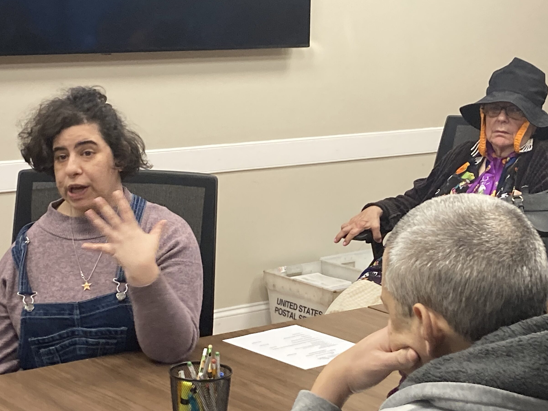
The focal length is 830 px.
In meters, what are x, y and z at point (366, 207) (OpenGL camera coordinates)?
(0.34, -0.01, -3.04)

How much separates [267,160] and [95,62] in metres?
0.89

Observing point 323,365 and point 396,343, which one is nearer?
point 396,343

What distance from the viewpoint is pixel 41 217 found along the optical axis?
190 cm

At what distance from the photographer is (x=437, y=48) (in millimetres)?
4143

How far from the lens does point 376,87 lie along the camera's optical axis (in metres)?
3.99

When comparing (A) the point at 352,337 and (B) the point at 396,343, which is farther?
(A) the point at 352,337

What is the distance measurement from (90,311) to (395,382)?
0.66 metres

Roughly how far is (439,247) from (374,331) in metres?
0.87

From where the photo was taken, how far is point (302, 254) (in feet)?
12.9

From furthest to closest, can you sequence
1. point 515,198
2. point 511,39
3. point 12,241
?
1. point 511,39
2. point 515,198
3. point 12,241

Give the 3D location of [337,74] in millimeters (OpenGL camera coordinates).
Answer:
(294, 613, -3855)

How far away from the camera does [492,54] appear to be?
14.2ft

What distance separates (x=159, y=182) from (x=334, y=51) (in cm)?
199

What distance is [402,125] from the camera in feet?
13.5

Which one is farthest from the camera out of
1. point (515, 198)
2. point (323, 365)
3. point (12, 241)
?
point (515, 198)

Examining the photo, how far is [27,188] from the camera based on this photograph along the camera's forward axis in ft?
6.72

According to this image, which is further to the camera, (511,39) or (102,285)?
(511,39)

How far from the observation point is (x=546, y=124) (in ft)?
9.49

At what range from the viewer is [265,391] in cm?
144

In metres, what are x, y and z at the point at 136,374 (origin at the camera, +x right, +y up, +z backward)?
(-0.25, -0.31, -1.53)

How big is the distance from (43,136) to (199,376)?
87 centimetres

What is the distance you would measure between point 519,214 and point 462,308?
0.14 metres
